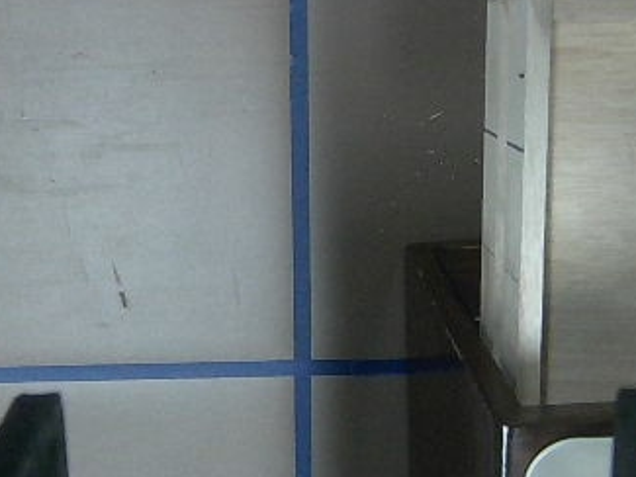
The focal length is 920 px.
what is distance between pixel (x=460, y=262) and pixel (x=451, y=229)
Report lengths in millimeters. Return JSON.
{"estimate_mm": 36}
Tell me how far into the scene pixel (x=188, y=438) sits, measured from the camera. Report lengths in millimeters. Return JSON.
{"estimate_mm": 543}
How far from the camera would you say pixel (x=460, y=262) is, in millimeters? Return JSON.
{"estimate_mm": 484}
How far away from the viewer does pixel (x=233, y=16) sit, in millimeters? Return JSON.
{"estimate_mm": 477}
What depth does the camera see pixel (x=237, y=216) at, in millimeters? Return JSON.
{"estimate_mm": 507}
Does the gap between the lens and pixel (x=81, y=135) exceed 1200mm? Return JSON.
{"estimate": false}
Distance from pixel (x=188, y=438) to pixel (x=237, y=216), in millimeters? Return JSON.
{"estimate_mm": 139}
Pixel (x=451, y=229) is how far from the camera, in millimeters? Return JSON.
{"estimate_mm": 515}
